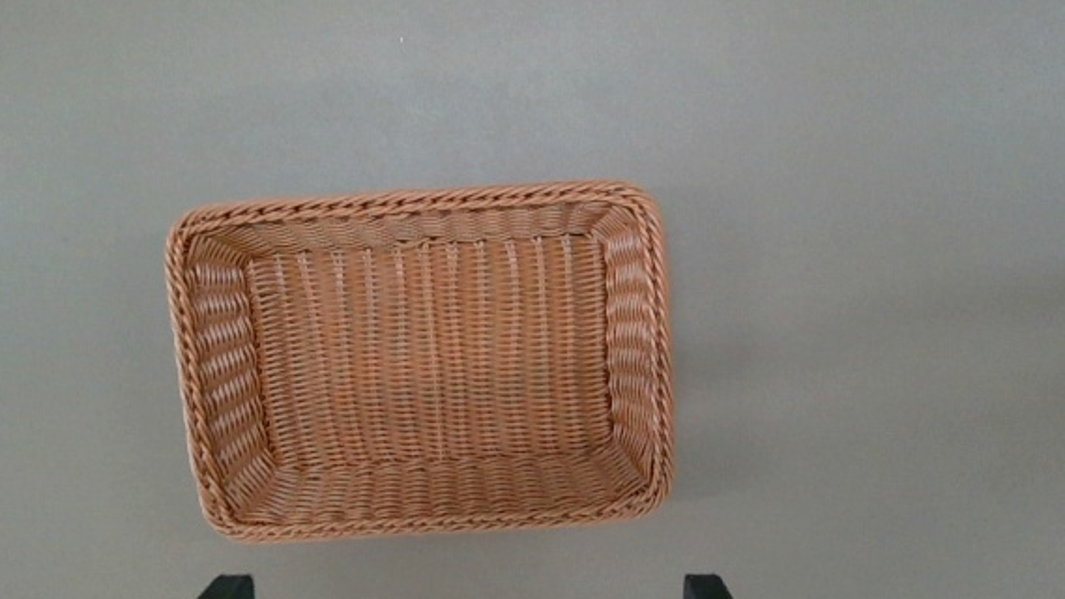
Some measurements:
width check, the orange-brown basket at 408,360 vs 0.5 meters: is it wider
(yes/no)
no
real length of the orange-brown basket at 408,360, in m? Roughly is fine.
roughly 0.34 meters
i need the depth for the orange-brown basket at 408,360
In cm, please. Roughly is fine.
roughly 56 centimeters
